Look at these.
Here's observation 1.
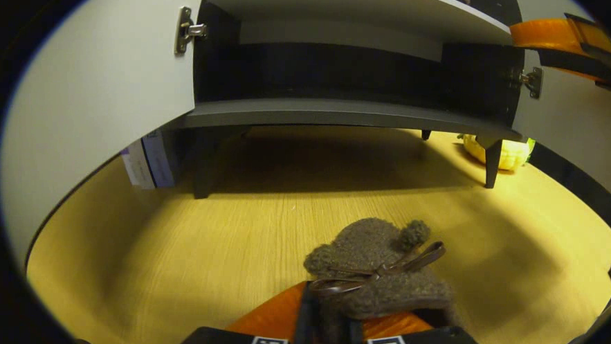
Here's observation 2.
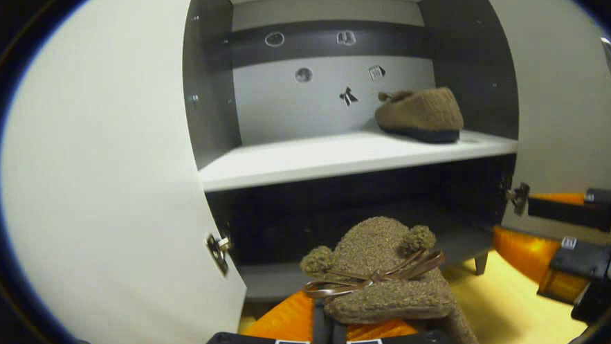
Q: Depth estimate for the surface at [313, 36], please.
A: 41.3 centimetres
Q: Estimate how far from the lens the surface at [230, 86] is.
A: 42.5 centimetres
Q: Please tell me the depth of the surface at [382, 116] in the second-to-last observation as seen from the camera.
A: 21.3 centimetres
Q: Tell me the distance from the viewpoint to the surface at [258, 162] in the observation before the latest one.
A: 36.6 centimetres
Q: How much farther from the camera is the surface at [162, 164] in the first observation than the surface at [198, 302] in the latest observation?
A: 12.8 centimetres
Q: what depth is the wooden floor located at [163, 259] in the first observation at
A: 17.6 centimetres
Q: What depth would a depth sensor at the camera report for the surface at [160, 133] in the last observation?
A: 16.2 centimetres
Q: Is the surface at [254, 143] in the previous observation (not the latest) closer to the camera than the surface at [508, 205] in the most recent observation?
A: no
